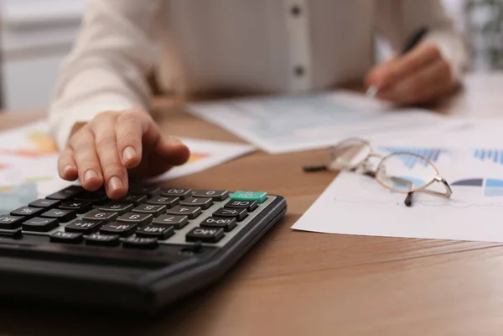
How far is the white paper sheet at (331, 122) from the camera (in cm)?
83.3
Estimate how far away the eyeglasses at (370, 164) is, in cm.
55.1
